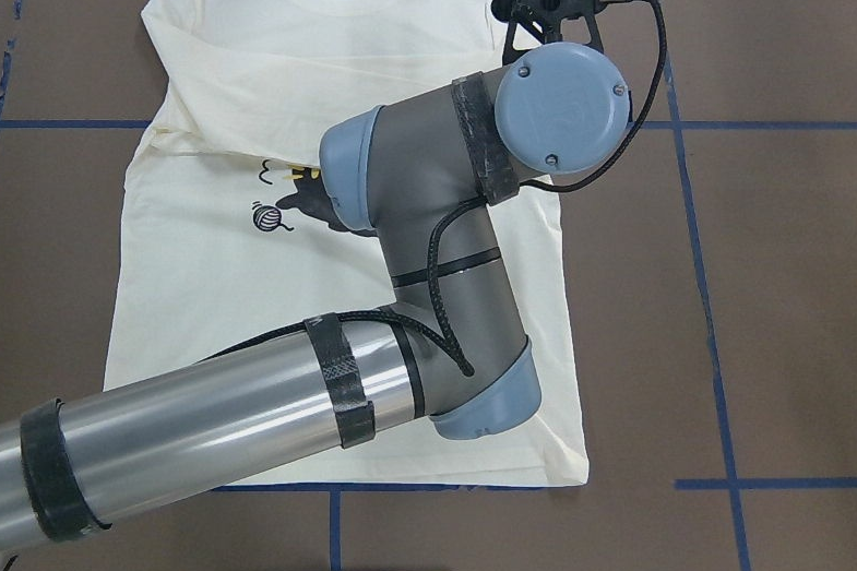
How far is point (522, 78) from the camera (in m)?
0.436
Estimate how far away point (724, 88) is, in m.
0.927
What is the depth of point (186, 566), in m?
0.732
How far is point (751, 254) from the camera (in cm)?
85.2
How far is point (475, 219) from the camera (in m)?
0.479
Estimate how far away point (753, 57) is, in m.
0.938
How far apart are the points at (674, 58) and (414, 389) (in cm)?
66.2
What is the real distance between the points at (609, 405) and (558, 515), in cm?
12.4
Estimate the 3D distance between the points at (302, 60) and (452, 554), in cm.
57.1
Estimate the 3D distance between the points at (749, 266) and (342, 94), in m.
0.498
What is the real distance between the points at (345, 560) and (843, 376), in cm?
55.0
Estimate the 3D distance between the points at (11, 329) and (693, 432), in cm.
72.0
